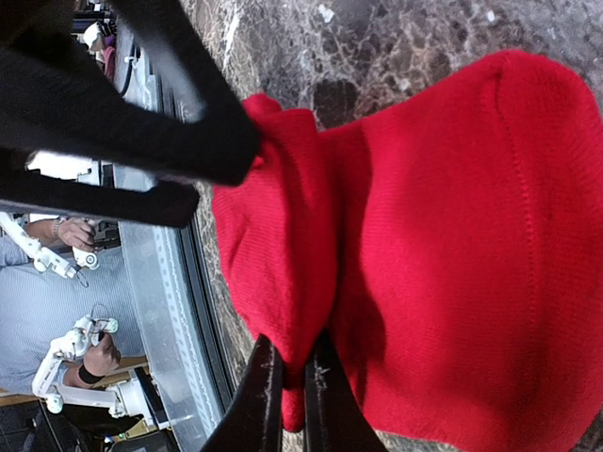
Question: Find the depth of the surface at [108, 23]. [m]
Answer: 0.525 m

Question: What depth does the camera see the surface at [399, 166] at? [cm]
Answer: 6.5 cm

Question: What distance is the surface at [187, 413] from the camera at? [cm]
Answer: 33.6 cm

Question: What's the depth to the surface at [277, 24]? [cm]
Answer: 10.0 cm

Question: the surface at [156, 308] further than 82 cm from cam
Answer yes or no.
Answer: no

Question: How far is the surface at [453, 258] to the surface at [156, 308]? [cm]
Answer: 35.9 cm

